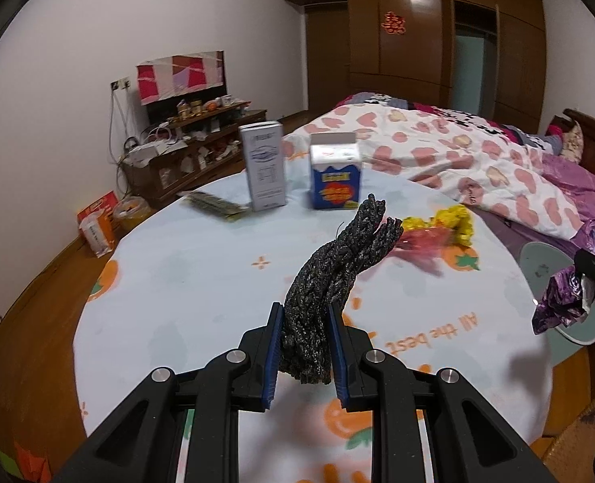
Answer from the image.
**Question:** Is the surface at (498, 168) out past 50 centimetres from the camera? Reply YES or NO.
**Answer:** YES

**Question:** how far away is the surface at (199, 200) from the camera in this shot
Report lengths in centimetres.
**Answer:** It's roughly 38.0 centimetres from the lens.

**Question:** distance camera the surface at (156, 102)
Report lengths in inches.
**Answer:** 59.5 inches or so.

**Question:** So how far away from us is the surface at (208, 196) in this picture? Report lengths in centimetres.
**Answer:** I'd estimate 39.0 centimetres.

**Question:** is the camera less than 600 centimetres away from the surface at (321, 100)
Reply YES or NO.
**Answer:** YES

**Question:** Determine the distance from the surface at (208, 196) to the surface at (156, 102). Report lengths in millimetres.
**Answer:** Roughly 1814 millimetres.

